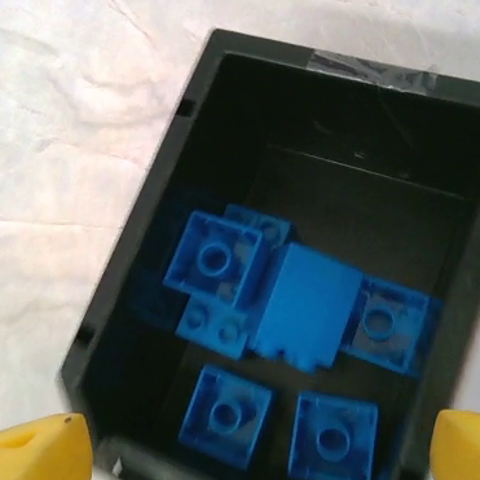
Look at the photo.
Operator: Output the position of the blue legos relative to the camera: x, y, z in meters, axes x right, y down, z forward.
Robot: (0.021, 0.023, 0.191)
